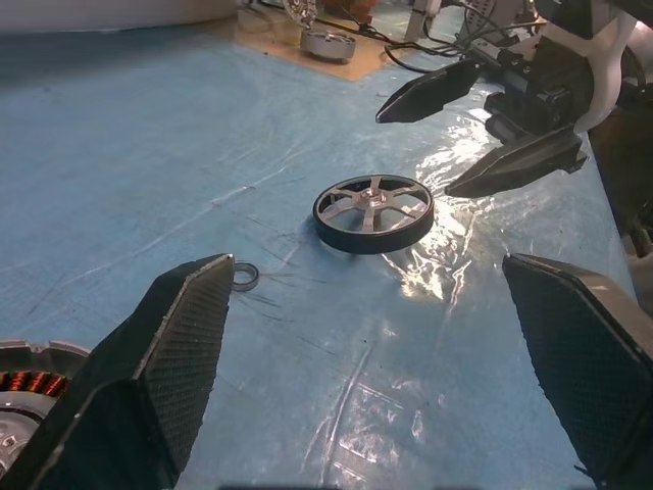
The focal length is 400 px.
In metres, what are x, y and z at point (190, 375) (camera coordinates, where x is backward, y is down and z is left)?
(-0.077, 0.025, 0.026)

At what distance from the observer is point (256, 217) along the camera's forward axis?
285 millimetres

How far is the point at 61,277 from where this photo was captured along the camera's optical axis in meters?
0.213

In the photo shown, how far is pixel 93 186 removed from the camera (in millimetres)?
281

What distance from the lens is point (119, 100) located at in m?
0.398

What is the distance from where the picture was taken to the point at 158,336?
0.215 feet

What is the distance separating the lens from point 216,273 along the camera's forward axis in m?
0.092

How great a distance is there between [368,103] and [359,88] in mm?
60

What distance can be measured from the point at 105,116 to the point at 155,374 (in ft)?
1.237

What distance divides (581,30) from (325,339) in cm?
21.1

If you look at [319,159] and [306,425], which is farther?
[319,159]

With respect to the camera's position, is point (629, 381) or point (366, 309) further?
point (366, 309)

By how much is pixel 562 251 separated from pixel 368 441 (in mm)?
235

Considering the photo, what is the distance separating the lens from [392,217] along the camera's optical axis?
29.1 centimetres

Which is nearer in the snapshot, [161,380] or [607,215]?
[161,380]

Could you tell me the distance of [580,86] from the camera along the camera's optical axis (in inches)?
8.61

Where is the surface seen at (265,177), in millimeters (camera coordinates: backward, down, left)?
(-331, -55, 50)
